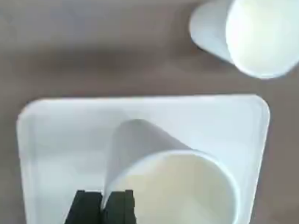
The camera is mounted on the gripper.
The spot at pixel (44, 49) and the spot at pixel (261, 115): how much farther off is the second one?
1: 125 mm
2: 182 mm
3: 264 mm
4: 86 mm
4

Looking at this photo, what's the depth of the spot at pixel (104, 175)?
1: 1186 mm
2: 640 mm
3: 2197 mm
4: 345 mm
4

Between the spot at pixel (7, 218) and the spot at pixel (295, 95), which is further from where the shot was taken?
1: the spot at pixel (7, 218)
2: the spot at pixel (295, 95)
2

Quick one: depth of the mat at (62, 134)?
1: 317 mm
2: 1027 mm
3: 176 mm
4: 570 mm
1

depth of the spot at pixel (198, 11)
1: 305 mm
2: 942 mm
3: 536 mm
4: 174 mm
1

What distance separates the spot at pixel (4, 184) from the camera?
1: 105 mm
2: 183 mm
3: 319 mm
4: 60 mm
3

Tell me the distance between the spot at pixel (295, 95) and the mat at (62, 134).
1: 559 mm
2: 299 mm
2

